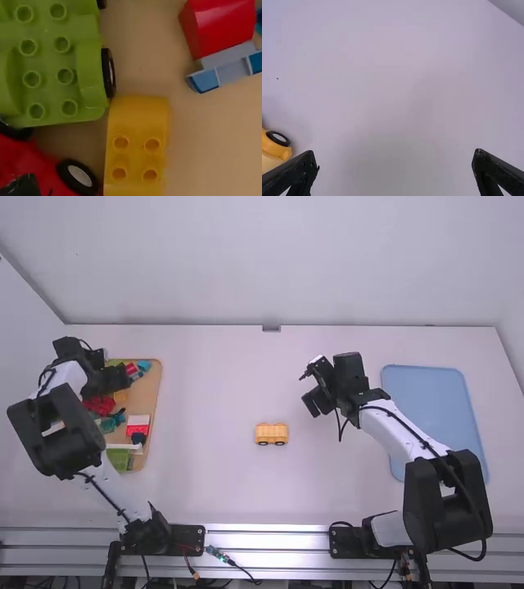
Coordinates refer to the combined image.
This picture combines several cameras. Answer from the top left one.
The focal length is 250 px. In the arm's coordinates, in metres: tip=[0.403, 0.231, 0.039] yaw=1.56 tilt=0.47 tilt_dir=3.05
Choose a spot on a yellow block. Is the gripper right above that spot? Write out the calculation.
Yellow block: at (136, 149)
Spot straight below the gripper: (152, 163)
Gap right in the picture ≈ -0.009 m
Gap up in the picture ≈ 0.008 m
Picture right, in the arm's axes = (cos(yaw), sin(yaw)) = (cos(1.56), sin(1.56)) = (0.011, 1.000)
Picture up, in the arm's axes = (-sin(yaw), cos(yaw)) = (-1.000, 0.011)
Move = gap right × picture right + gap up × picture up = -0.009 × (0.011, 1.000) + 0.008 × (-1.000, 0.011) = (-0.008, -0.009) m
Goal = tip + move = (0.403, 0.231) + (-0.008, -0.009) = (0.395, 0.222) m
Distance to move = √((-0.008)² + (-0.009)²) = 0.012 m
Lined up (within 0.02 m)? 0.012 < 0.02, so yes
